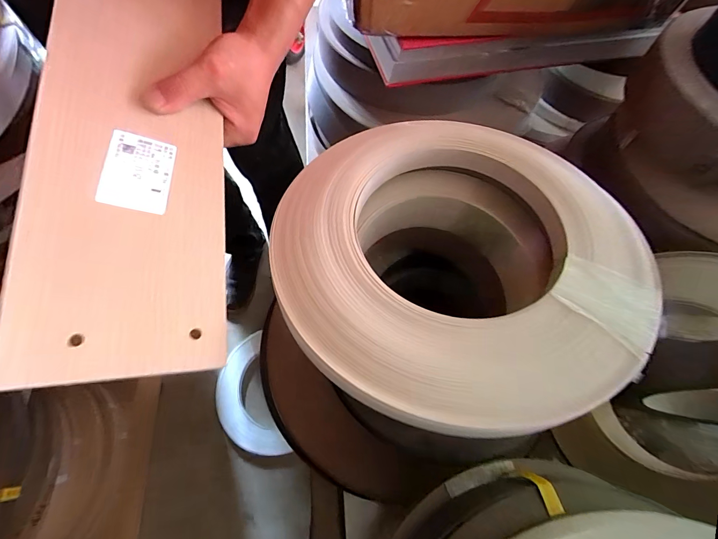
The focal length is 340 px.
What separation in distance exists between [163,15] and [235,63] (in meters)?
0.10

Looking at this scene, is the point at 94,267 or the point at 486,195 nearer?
the point at 94,267

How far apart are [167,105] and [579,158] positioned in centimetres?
53.8

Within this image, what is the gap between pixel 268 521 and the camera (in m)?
0.72

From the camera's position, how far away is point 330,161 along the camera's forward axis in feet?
1.05

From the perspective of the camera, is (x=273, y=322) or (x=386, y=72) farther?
(x=273, y=322)

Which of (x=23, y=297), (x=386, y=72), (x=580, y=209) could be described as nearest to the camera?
(x=23, y=297)

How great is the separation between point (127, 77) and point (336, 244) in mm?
209

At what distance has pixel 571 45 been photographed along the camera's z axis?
45.4 cm

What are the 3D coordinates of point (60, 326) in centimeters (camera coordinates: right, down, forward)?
(-17.5, 3.4, 20.0)

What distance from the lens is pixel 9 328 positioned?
0.617ft

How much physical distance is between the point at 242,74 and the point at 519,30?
0.34 metres

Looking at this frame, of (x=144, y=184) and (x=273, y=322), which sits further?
(x=273, y=322)

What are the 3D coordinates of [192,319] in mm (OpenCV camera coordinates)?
(-116, 35, 237)

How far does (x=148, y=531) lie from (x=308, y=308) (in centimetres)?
79.9

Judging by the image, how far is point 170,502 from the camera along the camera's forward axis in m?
0.73

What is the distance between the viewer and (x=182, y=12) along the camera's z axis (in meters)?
0.32

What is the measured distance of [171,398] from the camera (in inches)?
32.26

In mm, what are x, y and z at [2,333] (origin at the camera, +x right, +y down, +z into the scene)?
(-195, 35, 186)

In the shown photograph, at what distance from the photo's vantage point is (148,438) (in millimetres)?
759

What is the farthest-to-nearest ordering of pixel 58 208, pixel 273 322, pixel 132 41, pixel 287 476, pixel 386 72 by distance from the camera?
pixel 287 476 → pixel 273 322 → pixel 386 72 → pixel 132 41 → pixel 58 208

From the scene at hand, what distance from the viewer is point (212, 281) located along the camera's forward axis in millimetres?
251

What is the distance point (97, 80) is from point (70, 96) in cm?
2.5
